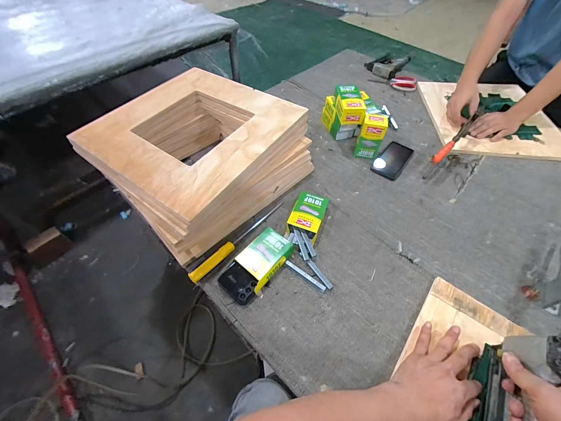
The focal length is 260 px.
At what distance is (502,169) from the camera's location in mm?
779

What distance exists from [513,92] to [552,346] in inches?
41.82

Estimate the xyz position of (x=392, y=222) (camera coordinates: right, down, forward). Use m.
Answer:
(0.281, 0.030, 0.656)

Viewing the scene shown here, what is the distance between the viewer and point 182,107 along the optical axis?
28.33 inches

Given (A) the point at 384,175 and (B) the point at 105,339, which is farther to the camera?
(B) the point at 105,339

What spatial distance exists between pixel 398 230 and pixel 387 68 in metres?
0.77

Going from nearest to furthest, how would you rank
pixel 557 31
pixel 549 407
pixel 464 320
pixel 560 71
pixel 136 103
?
pixel 549 407
pixel 464 320
pixel 136 103
pixel 560 71
pixel 557 31

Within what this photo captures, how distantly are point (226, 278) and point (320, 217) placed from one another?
0.25m

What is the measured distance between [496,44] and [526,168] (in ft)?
1.40

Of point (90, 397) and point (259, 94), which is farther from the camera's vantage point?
point (90, 397)

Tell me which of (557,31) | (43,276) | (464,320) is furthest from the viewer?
(43,276)

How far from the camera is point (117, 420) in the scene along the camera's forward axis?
851 millimetres

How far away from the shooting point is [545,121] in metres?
0.89

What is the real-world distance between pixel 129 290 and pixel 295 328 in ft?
3.02

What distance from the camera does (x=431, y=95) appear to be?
99.2 cm

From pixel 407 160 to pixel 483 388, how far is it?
1.888 ft

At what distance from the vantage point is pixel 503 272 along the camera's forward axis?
0.58 meters

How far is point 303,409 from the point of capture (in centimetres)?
30.3

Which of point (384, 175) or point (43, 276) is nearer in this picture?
point (384, 175)

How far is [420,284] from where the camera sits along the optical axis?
560 mm

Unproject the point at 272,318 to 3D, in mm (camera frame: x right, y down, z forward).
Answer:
(-15, 213, 516)

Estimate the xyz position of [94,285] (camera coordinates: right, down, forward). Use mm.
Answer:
(-766, 307, 1081)

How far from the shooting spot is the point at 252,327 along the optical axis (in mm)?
506
